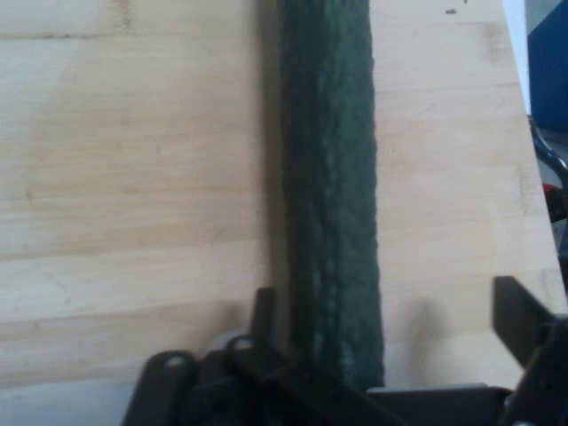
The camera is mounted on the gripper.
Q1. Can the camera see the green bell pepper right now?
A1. No

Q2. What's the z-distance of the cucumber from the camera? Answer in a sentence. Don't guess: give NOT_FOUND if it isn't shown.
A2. It's roughly 189 mm from the lens.

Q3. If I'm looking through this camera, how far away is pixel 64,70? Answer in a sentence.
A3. It's roughly 225 mm from the lens.

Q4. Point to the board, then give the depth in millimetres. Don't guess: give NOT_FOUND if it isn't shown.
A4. 133,177, 219 mm

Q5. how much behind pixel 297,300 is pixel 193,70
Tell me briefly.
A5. Roughly 42 mm farther from the camera.

